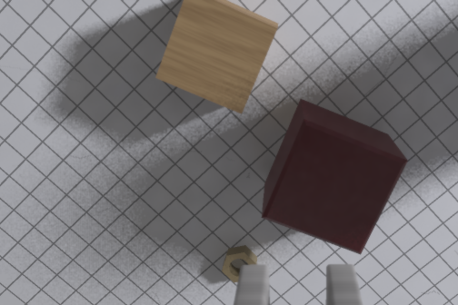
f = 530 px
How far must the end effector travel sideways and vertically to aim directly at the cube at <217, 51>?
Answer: 2.5 cm to the left; 4.7 cm up.
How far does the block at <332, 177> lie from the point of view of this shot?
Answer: 17.4 cm.
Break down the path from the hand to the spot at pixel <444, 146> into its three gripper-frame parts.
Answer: 5.9 cm to the right; 0.6 cm up; 10.0 cm forward.
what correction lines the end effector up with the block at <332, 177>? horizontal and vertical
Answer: 1.2 cm to the right; 0.7 cm up.
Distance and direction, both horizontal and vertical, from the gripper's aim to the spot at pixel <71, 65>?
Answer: 8.5 cm to the left; 3.8 cm up.
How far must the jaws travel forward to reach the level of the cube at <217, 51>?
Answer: 6.9 cm.
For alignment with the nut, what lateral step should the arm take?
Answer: 2.5 cm to the left.
